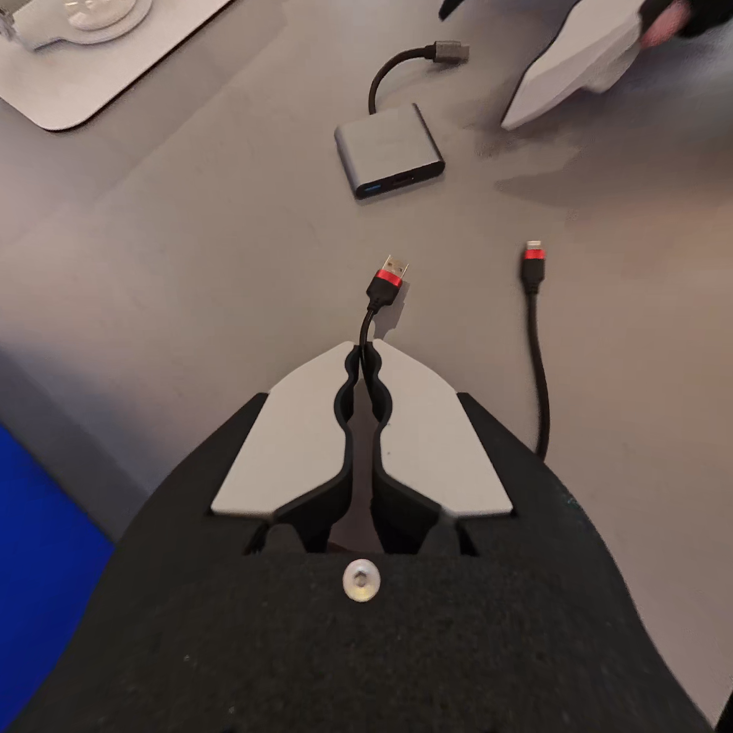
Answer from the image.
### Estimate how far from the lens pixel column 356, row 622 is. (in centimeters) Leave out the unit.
4

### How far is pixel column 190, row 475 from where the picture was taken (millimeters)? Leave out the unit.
70

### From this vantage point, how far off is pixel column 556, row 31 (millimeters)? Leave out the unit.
220

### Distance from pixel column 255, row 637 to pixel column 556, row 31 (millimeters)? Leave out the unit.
363

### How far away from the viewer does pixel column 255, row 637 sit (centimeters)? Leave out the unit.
4

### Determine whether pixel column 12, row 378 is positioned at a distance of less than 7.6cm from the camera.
No

